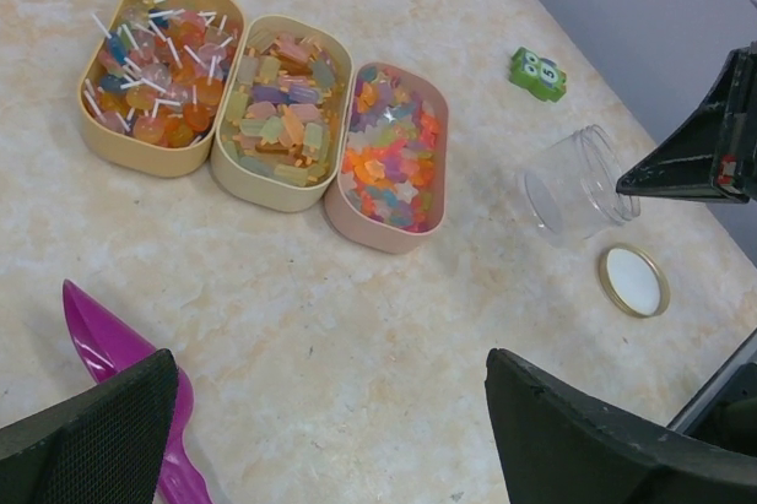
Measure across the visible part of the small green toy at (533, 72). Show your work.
Actual span ≈ 7.5 cm
Edges: (512, 59), (564, 92)
Apparent span = sqrt((564 - 512)^2 + (92 - 59)^2) = 62 px
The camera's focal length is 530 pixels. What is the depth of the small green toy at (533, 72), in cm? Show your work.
Depth = focal length * actual span / apparent span = 530 * 7.5 / 62 = 64.1 cm
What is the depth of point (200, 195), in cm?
43.1
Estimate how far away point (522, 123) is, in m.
0.618
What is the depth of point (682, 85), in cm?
70.1
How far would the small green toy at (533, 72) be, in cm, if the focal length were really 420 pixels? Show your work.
Depth = focal length * actual span / apparent span = 420 * 7.5 / 62 = 50.8 cm
